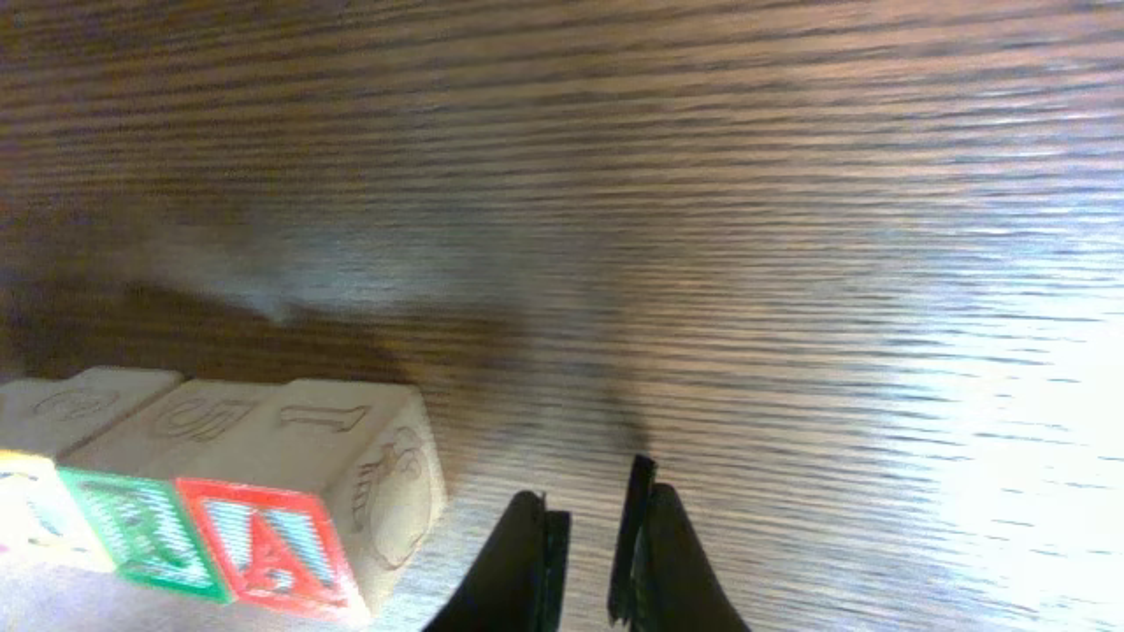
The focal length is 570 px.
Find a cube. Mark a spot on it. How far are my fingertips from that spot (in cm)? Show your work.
Where the fingertips would meet: pixel (555, 523), depth ≈ 9.5 cm
Cube: pixel (118, 471), depth ≈ 9.9 cm
Ahead = object depth − fingertip depth = 9.9 − 9.5 = 0.4 cm
Right of the fingertips ≈ -7.7 cm
Down from the fingertips ≈ -0.7 cm
Straight-line distance = √(ahead² + right² + down²) = √(0.4² + (-7.7)² + (-0.7)²) = 7.7 cm
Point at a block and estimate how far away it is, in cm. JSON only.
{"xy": [313, 492], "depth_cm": 8.7}
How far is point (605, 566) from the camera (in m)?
0.065
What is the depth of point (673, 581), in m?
0.061
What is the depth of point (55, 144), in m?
0.110
